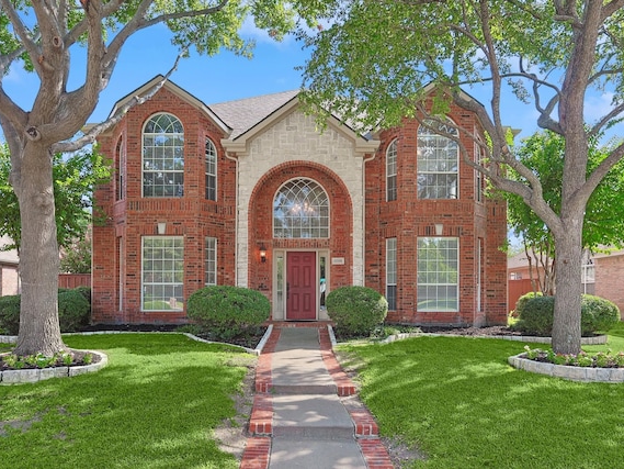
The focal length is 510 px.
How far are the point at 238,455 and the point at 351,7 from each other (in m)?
8.45

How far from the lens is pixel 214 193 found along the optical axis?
1553 centimetres

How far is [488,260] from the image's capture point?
15.5 metres

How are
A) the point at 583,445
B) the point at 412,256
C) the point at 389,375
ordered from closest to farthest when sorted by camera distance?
the point at 583,445
the point at 389,375
the point at 412,256

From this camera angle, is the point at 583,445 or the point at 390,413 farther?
the point at 390,413

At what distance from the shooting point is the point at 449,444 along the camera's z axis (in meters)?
5.36

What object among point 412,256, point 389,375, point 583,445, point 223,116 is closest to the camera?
point 583,445

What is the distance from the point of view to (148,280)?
15.0 meters

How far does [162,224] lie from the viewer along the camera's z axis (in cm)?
1485

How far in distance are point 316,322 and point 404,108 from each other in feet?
23.5

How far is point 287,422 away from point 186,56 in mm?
9492

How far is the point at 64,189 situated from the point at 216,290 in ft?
20.7

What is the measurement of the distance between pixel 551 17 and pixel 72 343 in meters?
12.4

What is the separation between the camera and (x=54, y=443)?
533 centimetres

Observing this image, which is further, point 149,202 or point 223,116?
point 223,116

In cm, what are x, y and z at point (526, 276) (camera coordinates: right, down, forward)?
(1328, 257, 3121)

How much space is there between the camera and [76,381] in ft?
25.2

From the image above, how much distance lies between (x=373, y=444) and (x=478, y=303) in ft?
34.3

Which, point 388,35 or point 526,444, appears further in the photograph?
point 388,35

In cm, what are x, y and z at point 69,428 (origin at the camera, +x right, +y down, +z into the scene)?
(-271, 217, 572)

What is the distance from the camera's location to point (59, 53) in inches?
332

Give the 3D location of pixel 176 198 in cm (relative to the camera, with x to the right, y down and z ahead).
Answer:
(-397, -106, 1493)

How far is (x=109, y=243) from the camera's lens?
1574 centimetres
